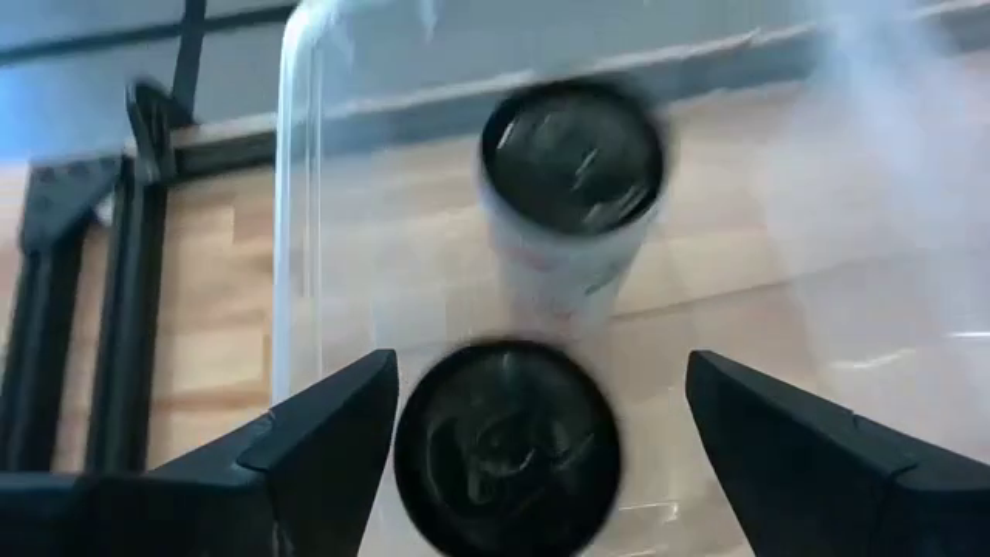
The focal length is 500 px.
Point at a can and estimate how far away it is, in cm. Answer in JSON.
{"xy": [573, 160], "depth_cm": 14.2}
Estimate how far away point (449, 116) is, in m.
0.340
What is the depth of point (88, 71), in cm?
153.0
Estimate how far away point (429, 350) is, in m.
0.292
